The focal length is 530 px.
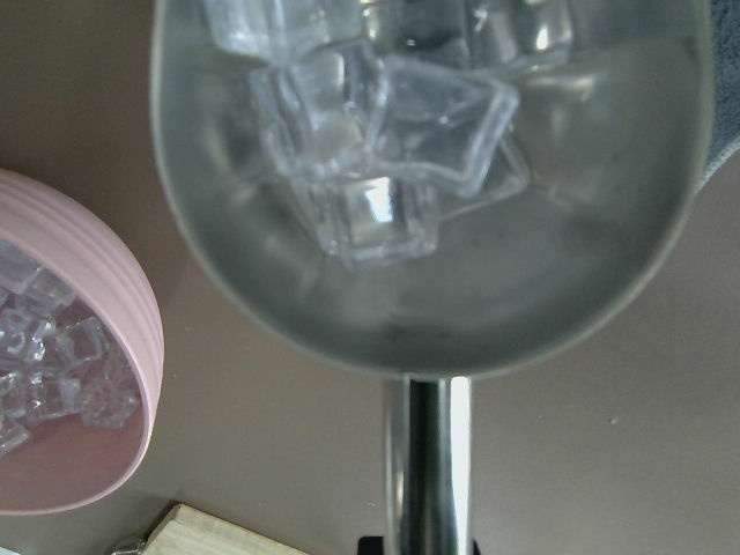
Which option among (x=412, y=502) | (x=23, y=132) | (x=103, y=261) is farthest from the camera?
(x=23, y=132)

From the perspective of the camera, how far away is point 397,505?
103 mm

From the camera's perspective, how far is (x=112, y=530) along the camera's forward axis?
466 mm

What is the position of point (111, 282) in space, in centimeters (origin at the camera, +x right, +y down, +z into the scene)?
(-11.3, 0.3, 23.2)

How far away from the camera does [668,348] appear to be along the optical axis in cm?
34.1

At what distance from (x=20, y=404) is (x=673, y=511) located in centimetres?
47.3

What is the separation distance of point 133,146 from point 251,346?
142 millimetres

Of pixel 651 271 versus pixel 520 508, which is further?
pixel 520 508

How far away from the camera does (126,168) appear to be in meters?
0.289

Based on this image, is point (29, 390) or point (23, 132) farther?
point (29, 390)

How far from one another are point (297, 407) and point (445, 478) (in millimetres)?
291

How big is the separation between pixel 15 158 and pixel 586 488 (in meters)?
0.444

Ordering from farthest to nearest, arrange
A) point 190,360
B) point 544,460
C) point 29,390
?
point 544,460, point 190,360, point 29,390

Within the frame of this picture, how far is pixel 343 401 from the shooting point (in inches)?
14.76

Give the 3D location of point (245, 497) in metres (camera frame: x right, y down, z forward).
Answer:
(-0.102, 0.181, 0.435)

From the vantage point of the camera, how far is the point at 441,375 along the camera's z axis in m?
0.109

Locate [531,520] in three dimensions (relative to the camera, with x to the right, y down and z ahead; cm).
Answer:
(13.1, 20.1, 43.8)

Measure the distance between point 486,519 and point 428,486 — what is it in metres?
0.383

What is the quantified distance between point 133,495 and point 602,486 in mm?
375

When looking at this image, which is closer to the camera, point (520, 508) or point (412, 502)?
point (412, 502)

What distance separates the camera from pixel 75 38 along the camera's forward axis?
0.837 ft

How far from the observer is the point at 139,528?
0.463 metres

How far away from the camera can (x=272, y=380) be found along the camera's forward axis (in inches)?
14.46
